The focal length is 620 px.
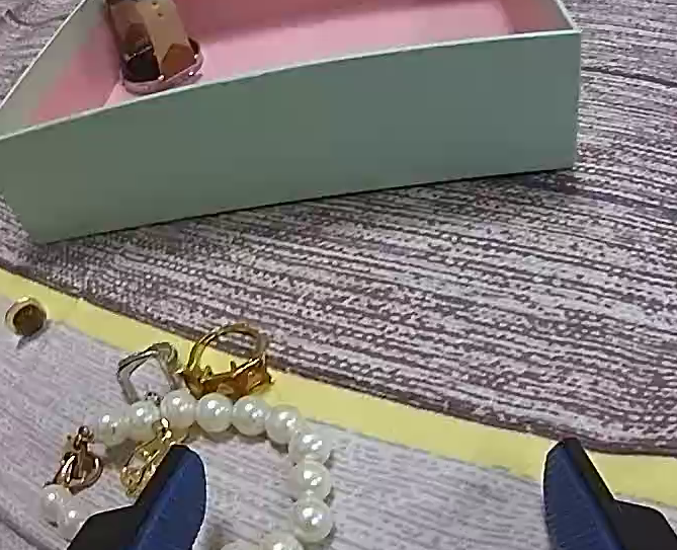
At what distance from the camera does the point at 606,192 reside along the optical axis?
18.1 centimetres

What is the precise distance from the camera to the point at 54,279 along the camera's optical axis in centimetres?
20.3

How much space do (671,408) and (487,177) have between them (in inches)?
3.78

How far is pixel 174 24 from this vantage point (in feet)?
0.843

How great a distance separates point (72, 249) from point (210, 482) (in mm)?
115

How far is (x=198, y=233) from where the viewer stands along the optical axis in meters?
0.203

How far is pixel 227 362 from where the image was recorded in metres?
0.166

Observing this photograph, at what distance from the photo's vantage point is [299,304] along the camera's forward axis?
0.571 feet

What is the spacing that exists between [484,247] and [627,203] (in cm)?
4.9

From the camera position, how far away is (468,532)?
12.0 centimetres

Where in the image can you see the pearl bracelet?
(268,498)

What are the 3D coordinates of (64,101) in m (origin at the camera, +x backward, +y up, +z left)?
(-0.244, 0.075, 0.120)

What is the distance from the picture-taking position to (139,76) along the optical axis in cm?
27.4

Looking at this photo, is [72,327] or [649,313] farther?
[72,327]

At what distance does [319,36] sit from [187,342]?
0.570 ft

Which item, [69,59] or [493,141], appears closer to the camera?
[493,141]

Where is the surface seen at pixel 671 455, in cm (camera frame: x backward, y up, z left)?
(-12.0, -4.0, -7.4)

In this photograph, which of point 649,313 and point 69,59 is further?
point 69,59
